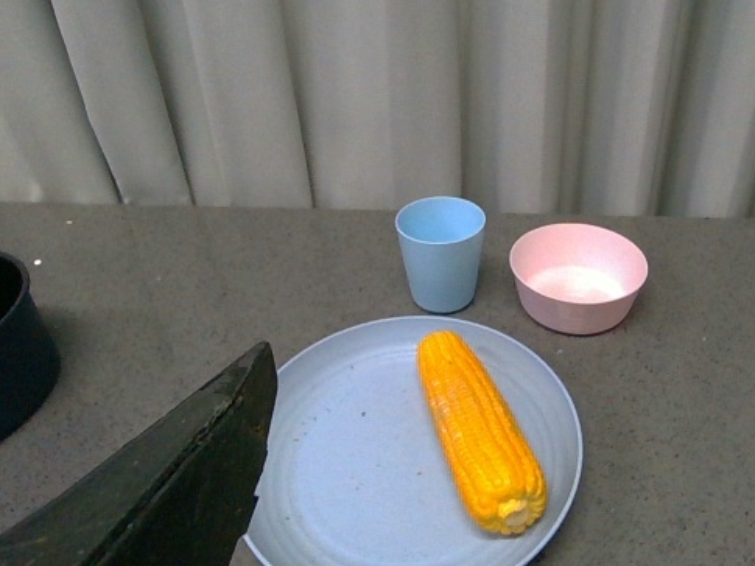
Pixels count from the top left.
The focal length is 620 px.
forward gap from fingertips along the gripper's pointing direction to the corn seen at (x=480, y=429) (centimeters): 19
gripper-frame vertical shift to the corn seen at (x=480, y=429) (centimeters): 23 down
